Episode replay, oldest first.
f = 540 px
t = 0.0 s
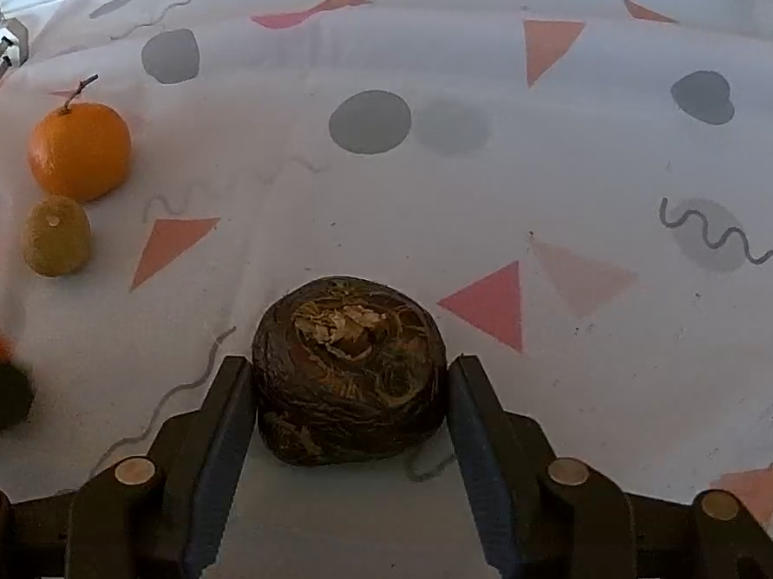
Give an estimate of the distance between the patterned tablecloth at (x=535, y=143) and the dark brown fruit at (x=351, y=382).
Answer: 11.4 cm
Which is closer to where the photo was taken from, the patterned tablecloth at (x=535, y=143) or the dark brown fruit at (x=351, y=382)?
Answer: The dark brown fruit
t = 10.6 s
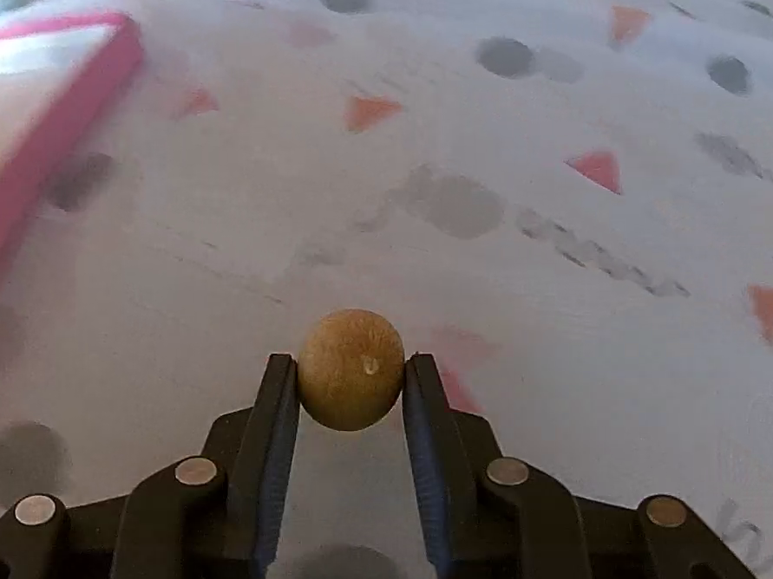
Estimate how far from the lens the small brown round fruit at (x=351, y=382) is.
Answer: 10.7 cm
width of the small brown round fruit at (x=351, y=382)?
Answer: 2.3 cm
